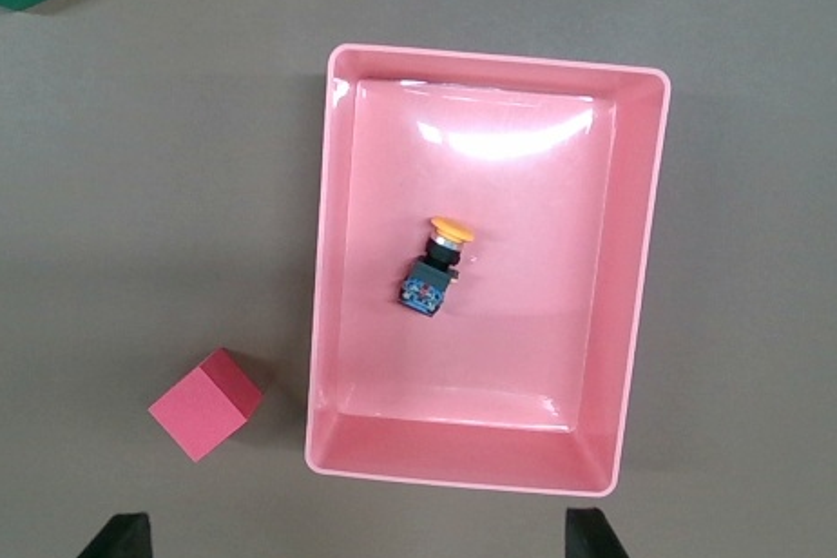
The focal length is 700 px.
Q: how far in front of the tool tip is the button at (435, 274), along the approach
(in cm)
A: The approach depth from the fingertips to the button at (435, 274) is about 42.2 centimeters.
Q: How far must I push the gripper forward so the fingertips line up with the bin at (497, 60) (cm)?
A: Moving straight along its axis, the tool tip reaches the level of the bin at (497, 60) after 33.8 centimeters.
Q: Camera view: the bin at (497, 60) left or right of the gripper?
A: The bin at (497, 60) is positioned to the gripper's right.
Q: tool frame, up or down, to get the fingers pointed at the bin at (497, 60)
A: To aim directly at the bin at (497, 60), the end effector must shift, in its own frame, up.
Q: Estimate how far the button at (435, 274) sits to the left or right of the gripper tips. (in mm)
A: The arm's lateral step to align the jaws with the button at (435, 274) is 39 millimeters to the right.
